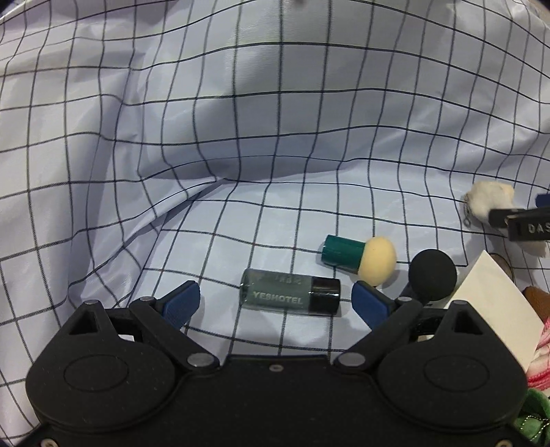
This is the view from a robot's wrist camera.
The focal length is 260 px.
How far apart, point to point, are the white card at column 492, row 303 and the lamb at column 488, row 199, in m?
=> Approx. 0.129 meters.
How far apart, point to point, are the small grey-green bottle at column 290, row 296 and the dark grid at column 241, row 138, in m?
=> Approx. 0.137 meters.
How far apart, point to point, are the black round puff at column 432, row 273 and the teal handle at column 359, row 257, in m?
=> Approx. 0.057 meters.
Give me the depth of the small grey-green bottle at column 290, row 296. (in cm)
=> Approx. 16.9 centimeters.
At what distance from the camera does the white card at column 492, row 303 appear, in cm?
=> Approx. 12.1 centimeters.
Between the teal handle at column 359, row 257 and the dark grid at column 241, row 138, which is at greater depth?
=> The dark grid.
